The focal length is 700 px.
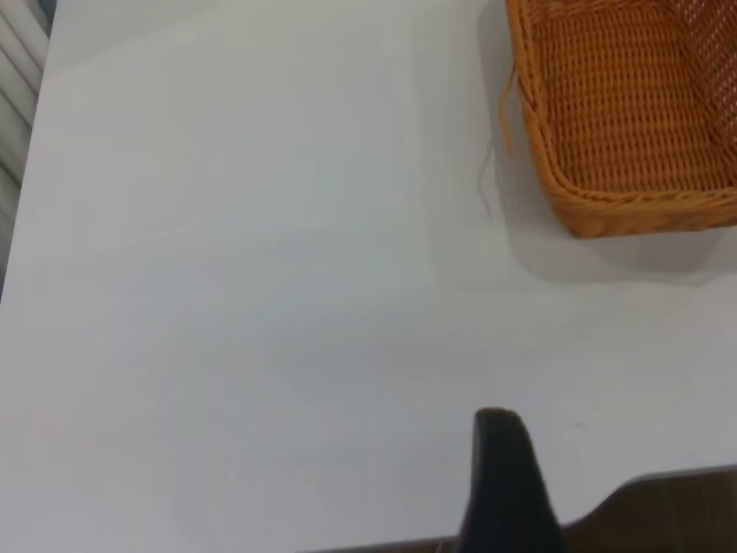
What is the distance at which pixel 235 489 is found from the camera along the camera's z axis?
482mm

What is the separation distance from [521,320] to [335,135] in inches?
8.85

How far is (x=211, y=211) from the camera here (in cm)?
57.8

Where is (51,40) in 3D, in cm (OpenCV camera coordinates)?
(-30.4, -22.9, 66.7)

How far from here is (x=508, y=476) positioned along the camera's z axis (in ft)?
0.323

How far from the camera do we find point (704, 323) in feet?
1.681

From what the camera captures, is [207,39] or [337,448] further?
[207,39]

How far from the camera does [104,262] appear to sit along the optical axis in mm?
564

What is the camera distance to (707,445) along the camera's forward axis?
475 mm

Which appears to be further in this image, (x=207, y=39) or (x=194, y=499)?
(x=207, y=39)

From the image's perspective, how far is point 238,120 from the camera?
24.25 inches

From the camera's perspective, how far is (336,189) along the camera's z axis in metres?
0.580

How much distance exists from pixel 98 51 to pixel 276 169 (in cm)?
22.4

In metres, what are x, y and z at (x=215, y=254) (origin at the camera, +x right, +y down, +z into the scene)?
(-0.127, -0.025, 0.561)

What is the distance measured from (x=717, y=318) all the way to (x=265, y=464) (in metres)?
0.339

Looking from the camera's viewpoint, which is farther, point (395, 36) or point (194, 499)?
point (395, 36)

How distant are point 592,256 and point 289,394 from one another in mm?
251

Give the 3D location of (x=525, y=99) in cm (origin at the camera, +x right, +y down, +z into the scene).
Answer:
(10.8, -13.4, 51.2)

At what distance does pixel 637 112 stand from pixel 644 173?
5.9 cm

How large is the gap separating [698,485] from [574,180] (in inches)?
9.30

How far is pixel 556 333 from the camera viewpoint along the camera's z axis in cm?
51.5
